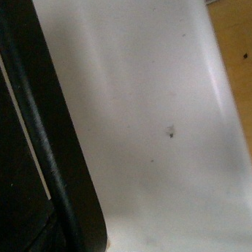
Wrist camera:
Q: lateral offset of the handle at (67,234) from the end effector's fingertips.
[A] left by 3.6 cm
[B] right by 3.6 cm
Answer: [A] left by 3.6 cm
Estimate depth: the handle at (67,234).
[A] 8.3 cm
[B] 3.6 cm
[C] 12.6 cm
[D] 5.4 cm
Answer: [A] 8.3 cm
